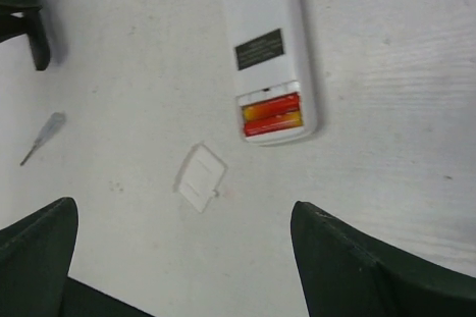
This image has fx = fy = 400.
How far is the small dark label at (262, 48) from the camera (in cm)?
26.7
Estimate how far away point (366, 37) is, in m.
0.23
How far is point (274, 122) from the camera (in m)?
0.26
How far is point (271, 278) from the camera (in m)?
0.28
